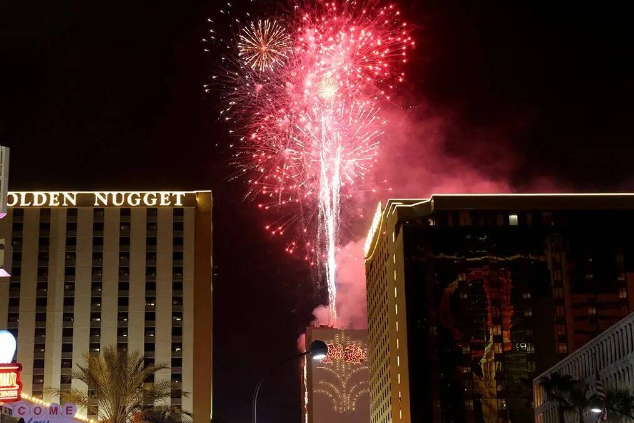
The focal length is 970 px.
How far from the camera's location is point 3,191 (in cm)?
1635

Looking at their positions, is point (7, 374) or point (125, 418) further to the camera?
point (125, 418)

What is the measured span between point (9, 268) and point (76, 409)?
17.8 m

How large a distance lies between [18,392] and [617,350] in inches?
2178

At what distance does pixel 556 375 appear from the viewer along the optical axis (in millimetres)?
74295

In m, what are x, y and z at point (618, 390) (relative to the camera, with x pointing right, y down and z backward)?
(20.02, 11.89, -64.77)

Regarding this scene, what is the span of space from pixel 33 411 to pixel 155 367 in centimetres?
2946

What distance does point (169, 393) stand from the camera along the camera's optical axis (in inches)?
2480

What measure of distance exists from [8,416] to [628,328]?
179 feet

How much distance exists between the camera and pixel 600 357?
69832 millimetres

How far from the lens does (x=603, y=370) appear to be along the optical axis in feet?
227

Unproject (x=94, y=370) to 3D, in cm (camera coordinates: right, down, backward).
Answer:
(-1283, 916, -5545)

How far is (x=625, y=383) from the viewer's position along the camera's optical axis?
64.4 m

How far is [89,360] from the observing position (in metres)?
56.1

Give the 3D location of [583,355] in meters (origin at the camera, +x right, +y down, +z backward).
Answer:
(20.19, 10.87, -73.83)

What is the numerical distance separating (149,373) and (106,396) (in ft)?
12.3

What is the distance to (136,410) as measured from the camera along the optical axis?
198 feet

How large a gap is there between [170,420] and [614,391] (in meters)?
29.7

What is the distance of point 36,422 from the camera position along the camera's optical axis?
3127 cm
